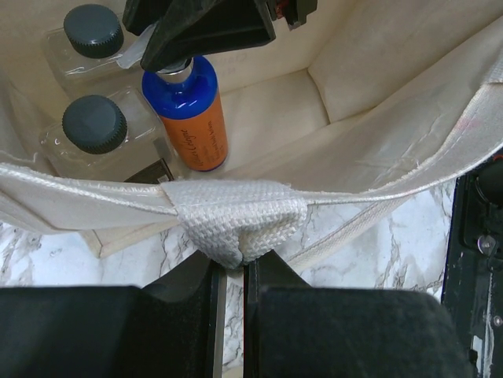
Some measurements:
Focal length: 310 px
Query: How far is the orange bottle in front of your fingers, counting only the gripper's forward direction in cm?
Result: 11.1 centimeters
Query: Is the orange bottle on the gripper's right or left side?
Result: Left
